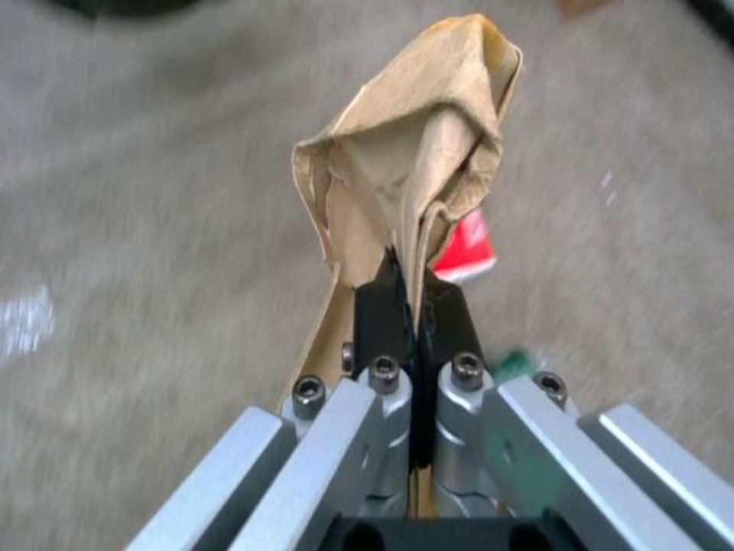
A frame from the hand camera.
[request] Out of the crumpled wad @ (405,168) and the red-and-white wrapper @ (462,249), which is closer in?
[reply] The crumpled wad.
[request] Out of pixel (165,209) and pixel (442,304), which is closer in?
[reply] Pixel (442,304).
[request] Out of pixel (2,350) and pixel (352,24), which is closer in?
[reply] Pixel (2,350).
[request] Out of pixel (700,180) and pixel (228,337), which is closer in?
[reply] Pixel (228,337).
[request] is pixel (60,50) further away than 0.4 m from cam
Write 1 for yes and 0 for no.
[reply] 1
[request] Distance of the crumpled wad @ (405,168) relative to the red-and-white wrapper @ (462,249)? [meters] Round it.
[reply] Roughly 0.38 m.
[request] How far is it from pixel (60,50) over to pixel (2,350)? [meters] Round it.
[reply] Roughly 0.33 m.
